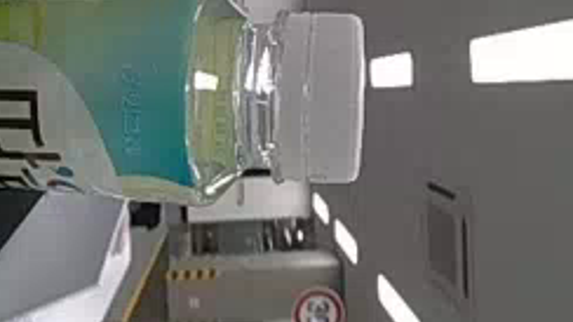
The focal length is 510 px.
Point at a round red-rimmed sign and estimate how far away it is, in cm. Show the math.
Position in the image: (320, 311)
Edge pixels: (294, 314), (344, 314)
Span in pixels = 344 - 294 = 50 px
Actual span ~ 44.3 cm
Distance from the camera = focal length * actual span / span in pixels = 510 * 44.3 / 50 = 451.9 cm
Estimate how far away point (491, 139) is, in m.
3.231
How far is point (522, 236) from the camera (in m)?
2.883
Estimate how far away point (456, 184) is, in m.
3.727
